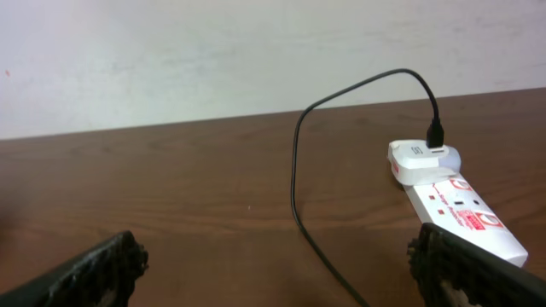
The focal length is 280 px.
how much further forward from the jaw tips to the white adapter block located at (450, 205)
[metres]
0.167 metres
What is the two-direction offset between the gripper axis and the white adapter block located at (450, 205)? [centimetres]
18.6 centimetres to the right, then 9.9 centimetres down
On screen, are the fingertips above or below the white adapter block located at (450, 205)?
below
